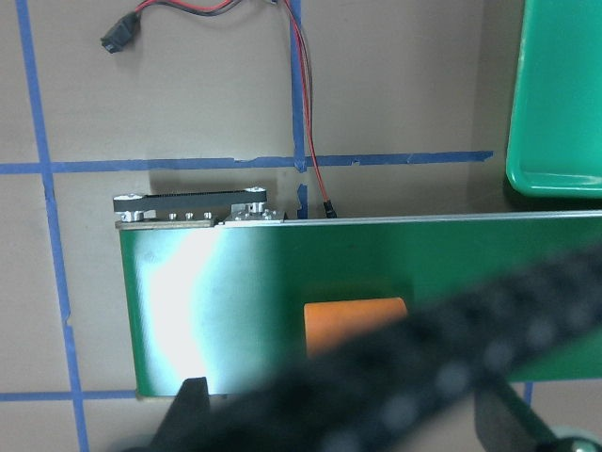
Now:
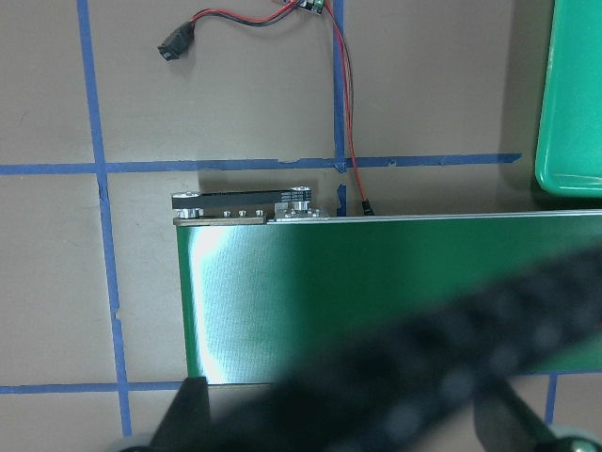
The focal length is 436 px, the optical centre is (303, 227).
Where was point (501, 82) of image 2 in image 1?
[470, 75]
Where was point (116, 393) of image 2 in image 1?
[70, 401]
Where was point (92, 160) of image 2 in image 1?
[37, 159]
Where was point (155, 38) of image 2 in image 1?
[98, 28]
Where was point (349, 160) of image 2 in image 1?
[309, 159]
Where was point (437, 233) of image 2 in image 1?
[397, 237]
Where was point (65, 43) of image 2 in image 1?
[3, 35]
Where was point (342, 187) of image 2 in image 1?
[303, 188]
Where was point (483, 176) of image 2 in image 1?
[451, 175]
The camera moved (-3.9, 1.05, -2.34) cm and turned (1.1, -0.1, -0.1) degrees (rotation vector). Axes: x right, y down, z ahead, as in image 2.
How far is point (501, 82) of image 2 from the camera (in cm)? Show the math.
Same point in image 1: (470, 75)
Lens distortion: small
Without the rotation = (470, 75) rotated by (-1.1, 0.1, 0.1) degrees = (470, 85)
Shift in x = 470 - 501 = -31 px
Pixels from centre = 470 - 303 = 167 px
Depth = (focal length × move right - pixels from centre × move ahead) / shift = (436 × (-3.9) - 167 × (-2.34)) / (-31) = (-1700.4 - (-390.78)) / (-31) = -1309.62 / (-31) = 42.2 cm
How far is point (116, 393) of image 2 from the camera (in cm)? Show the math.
Same point in image 1: (70, 401)
Lens distortion: small
Without the rotation = (70, 401) rotated by (-1.1, 0.1, 0.1) degrees = (69, 410)
Shift in x = 69 - 116 = -47 px
Pixels from centre = 69 - 303 = -234 px
Depth = (focal length × move right - pixels from centre × move ahead) / shift = (436 × (-3.9) - (-234) × (-2.34)) / (-47) = (-1700.4 - 547.56) / (-47) = -2247.96 / (-47) = 47.8 cm
